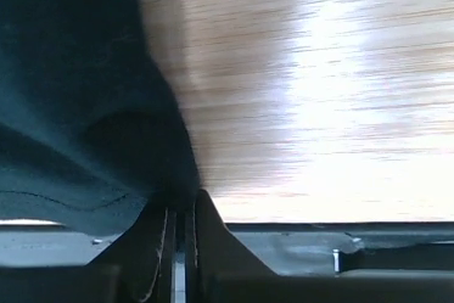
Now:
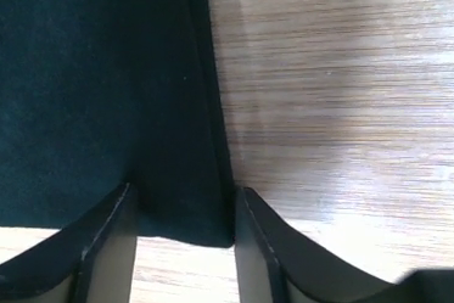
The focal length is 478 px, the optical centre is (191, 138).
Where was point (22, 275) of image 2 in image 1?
on the gripper
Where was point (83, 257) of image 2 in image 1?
on the gripper
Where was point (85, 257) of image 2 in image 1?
on the gripper
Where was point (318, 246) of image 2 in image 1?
on the gripper
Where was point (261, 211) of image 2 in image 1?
on the gripper
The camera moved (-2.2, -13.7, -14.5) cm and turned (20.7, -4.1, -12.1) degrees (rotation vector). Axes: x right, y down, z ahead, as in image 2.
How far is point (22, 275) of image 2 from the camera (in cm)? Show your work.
Same point in image 1: it moves with the camera, so can't triangulate
Estimated depth ≈ 7.6 cm
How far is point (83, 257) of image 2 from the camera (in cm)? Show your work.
Same point in image 1: it moves with the camera, so can't triangulate
Estimated depth ≈ 8.7 cm
